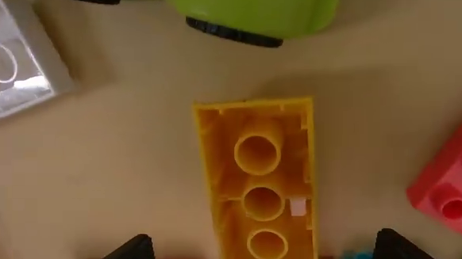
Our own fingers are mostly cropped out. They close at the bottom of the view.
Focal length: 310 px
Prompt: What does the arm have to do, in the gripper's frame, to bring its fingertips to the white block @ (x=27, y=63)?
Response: Left 8 cm, up 5 cm and forward 3 cm.

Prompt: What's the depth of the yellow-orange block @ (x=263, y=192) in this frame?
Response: 10 cm.

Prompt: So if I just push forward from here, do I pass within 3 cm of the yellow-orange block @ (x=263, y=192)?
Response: Yes.

